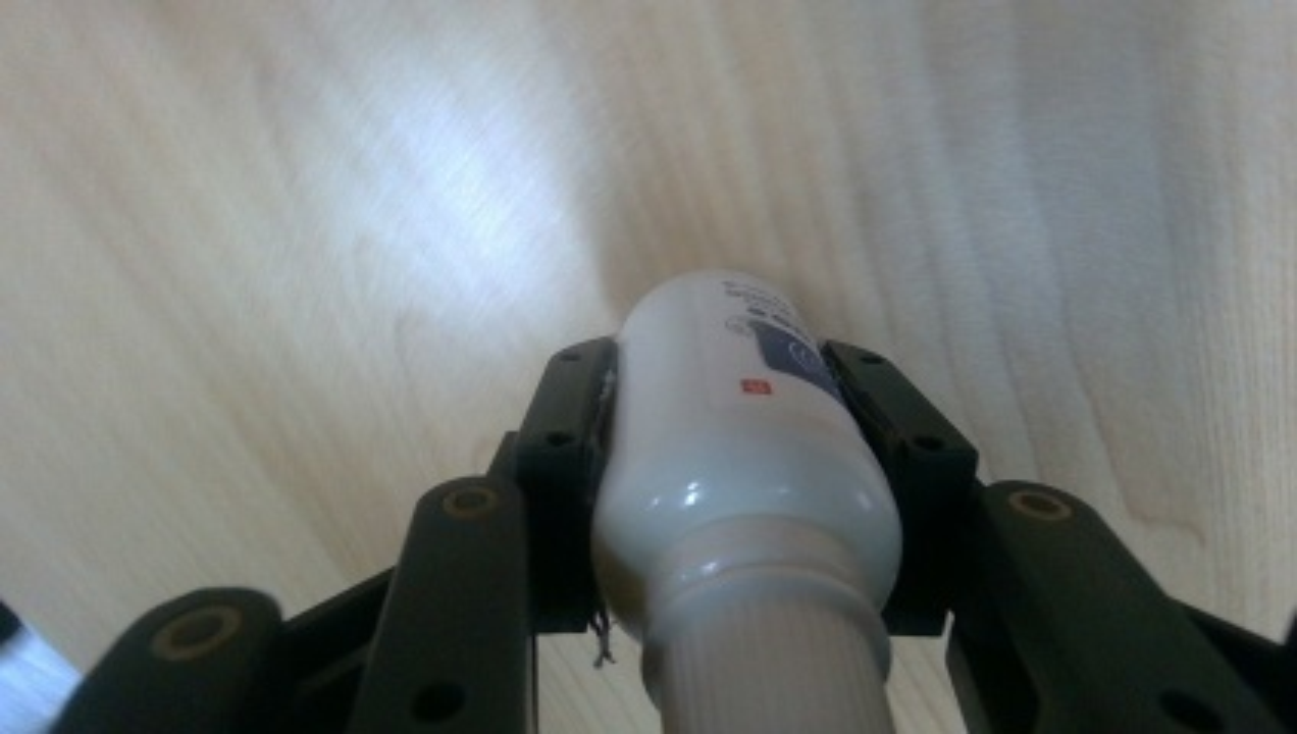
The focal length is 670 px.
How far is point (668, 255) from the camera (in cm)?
11.9
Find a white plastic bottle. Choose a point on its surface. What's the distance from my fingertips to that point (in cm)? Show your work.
Where the fingertips would meet: at (700, 405), depth ≈ 11.2 cm
White plastic bottle: at (744, 512), depth ≈ 6.6 cm
Ahead = object depth - fingertip depth = 6.6 - 11.2 = -4.6 cm
Right of the fingertips ≈ 0.1 cm
Down from the fingertips ≈ 0.8 cm
Total distance = √(ahead² + right² + down²) = √((-4.6)² + 0.1² + 0.8²) = 4.7 cm
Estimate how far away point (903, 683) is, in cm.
16.1
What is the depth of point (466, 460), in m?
0.136
